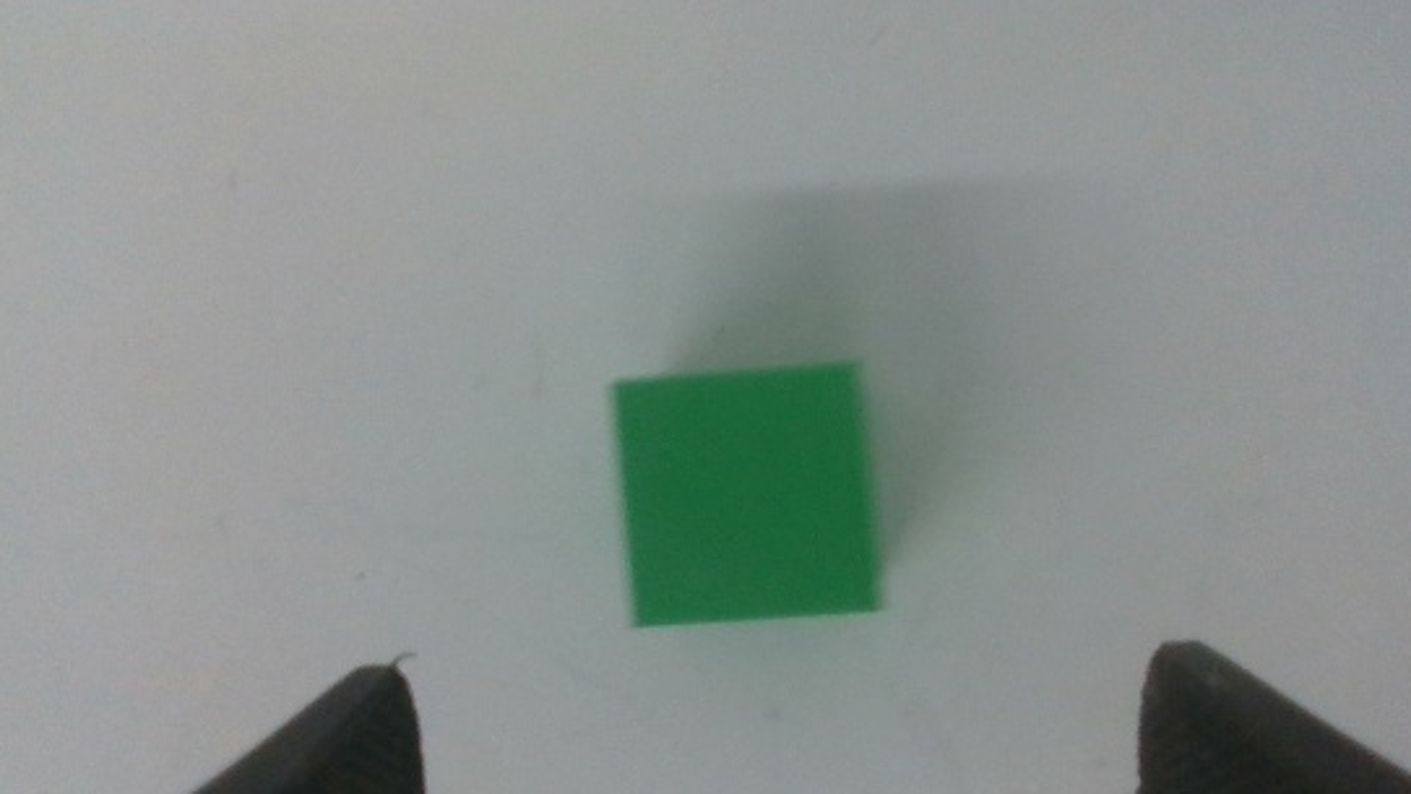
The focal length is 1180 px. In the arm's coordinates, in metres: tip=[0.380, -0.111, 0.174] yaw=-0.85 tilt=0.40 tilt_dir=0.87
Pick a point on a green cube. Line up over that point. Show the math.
Green cube: pixel (748, 488)
Going straight down, the gripper lands at: (811, 599)
Gap right in the picture ≈ -0.011 m
Gap up in the picture ≈ 0.021 m
Picture right, in the arm's axes = (cos(yaw), sin(yaw)) = (cos(-0.85), sin(-0.85)) = (0.660, -0.751)
Picture up, in the arm's axes = (-sin(yaw), cos(yaw)) = (0.751, 0.660)
Move = gap right * picture right + gap up * picture up = -0.011 * (0.660, -0.751) + 0.021 * (0.751, 0.660) = (0.009, 0.022) m
Goal = tip + move = (0.380, -0.111) + (0.009, 0.022) = (0.389, -0.089) m
Length of the move = sqrt(0.009^2 + 0.022^2) = 0.024 m
Lined up before the move (within 0.02 m)? 0.024 >= 0.02, so no
